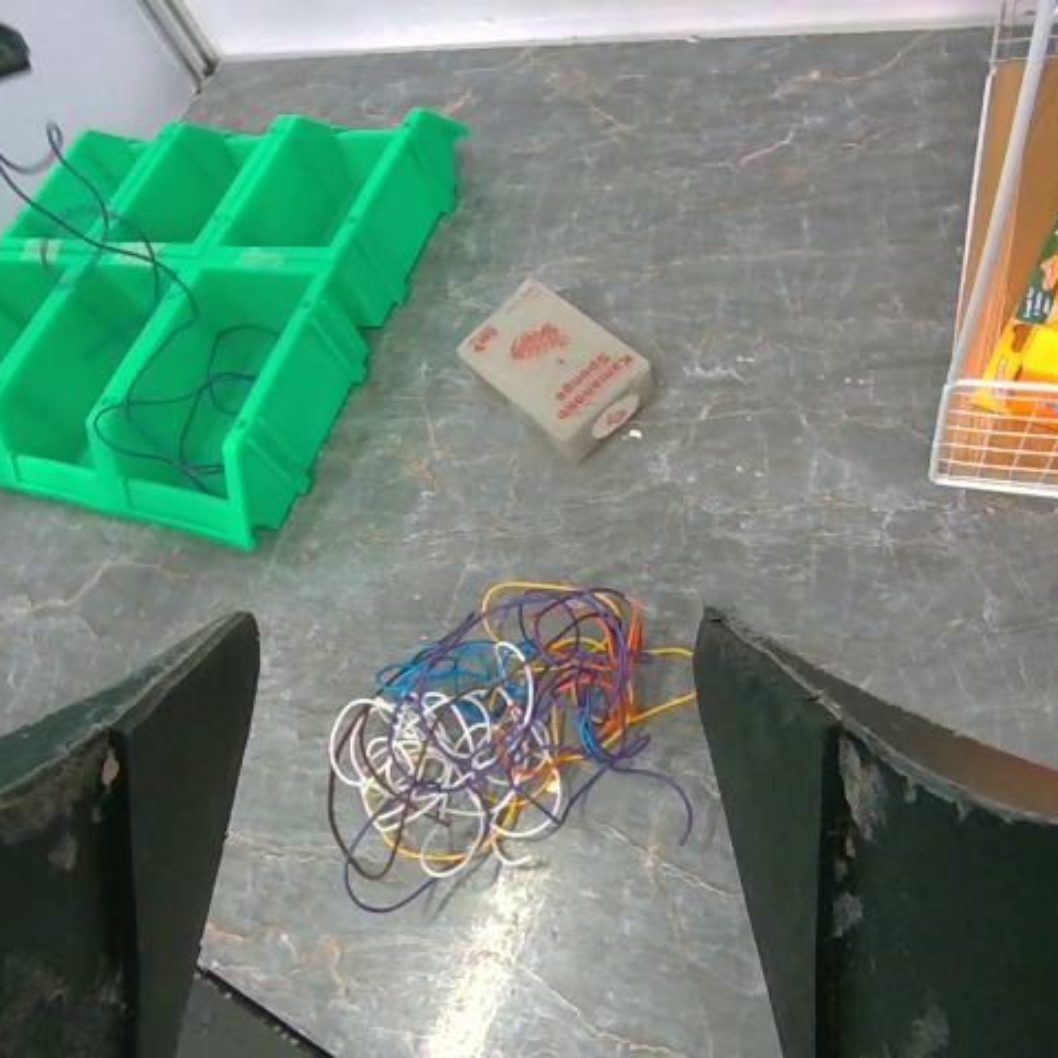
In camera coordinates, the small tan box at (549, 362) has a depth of 0.505 m.
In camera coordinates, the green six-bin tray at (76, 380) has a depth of 0.644 m.
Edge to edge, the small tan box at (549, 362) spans 0.068 m.
